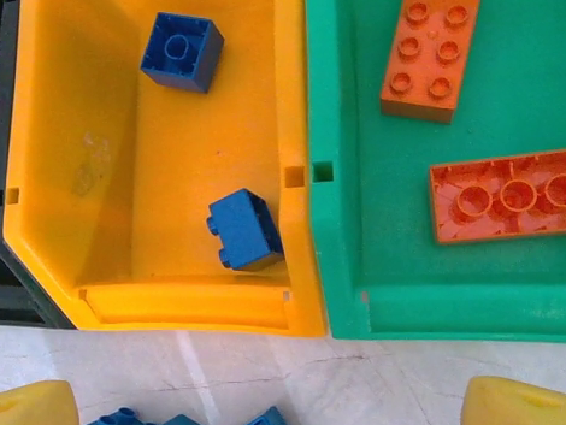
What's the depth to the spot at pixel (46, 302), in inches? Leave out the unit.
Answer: 8.2
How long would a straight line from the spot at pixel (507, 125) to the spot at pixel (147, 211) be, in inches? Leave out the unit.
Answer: 7.1
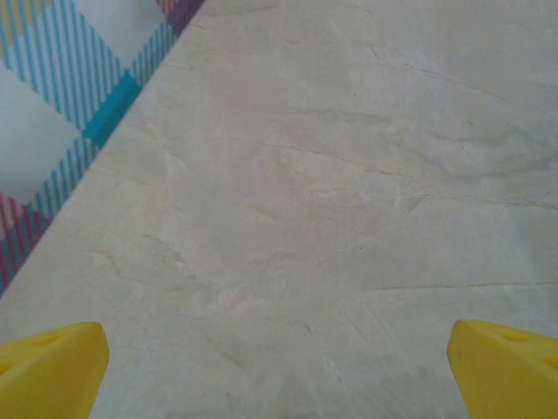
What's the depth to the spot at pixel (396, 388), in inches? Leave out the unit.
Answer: 5.9
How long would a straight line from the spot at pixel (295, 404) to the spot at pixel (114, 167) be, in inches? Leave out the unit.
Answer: 8.8
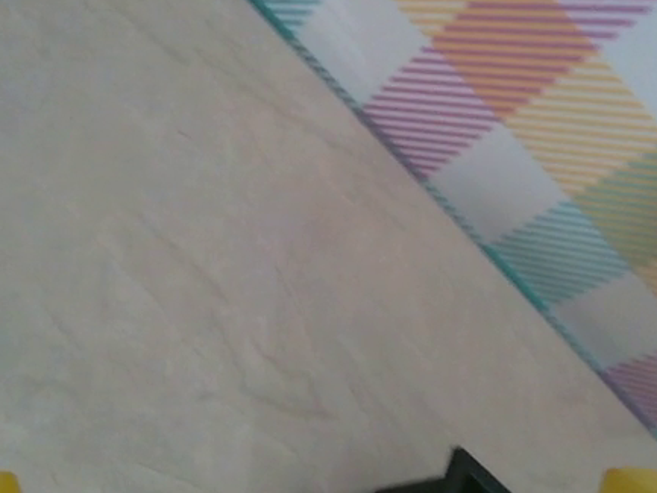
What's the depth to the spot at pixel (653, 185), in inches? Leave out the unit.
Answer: 18.7
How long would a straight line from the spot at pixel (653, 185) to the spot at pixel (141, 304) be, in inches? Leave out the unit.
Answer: 15.6
